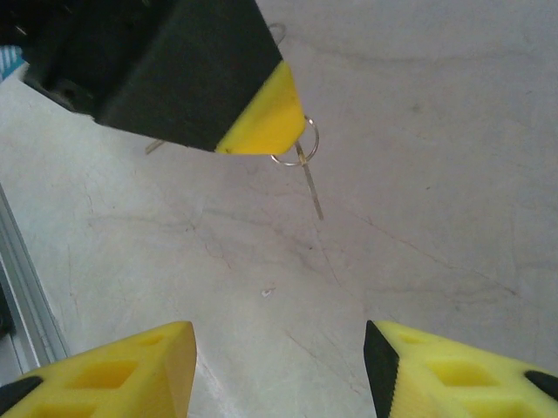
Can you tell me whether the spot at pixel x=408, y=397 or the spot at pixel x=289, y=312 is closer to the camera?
the spot at pixel x=408, y=397
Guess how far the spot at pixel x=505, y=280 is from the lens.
roughly 21.1 cm
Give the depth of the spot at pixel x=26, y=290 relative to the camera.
roughly 33.0 cm
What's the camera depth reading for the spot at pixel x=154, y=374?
roughly 6.6 cm
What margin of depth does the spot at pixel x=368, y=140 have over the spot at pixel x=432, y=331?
roughly 6.3 cm
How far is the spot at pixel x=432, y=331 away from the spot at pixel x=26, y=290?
roughly 36.0 cm
